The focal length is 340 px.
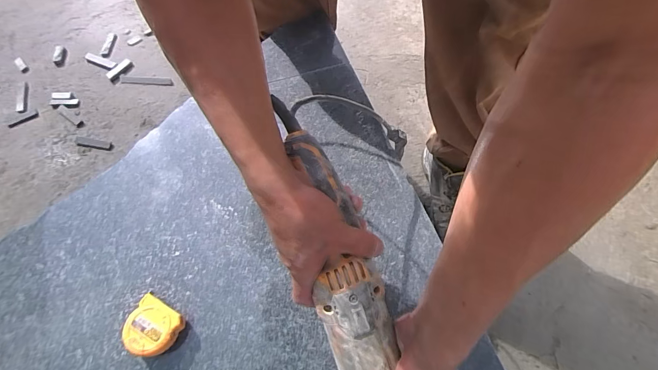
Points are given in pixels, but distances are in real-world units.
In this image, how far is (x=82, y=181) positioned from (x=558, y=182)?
2.934ft

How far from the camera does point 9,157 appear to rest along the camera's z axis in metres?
0.775

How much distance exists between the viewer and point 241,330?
1.384 ft

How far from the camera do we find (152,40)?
92.9 cm

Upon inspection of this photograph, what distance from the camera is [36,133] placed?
801 mm

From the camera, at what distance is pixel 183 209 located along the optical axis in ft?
1.579

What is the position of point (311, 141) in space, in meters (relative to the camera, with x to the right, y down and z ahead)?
(-0.017, -0.041, 0.318)

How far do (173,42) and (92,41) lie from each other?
898 mm

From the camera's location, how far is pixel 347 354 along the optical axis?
0.993ft

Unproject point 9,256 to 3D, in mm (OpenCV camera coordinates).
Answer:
(-417, 93, 443)

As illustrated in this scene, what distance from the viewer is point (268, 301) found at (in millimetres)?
437

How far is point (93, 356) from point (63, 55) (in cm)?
84.5

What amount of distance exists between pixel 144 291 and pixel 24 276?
154mm

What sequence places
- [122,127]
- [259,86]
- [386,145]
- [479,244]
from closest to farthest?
[479,244] < [259,86] < [386,145] < [122,127]

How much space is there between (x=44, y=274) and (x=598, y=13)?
0.597 m

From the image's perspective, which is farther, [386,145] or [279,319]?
[386,145]

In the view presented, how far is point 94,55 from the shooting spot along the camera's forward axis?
89.2 centimetres

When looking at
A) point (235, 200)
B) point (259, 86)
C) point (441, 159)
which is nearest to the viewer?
point (259, 86)

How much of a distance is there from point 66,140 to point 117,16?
409 mm

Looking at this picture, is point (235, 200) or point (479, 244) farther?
point (235, 200)

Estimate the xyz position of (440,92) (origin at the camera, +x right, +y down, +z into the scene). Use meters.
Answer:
(0.195, -0.161, 0.584)

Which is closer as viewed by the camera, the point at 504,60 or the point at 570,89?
the point at 570,89

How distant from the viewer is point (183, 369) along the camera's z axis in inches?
15.84
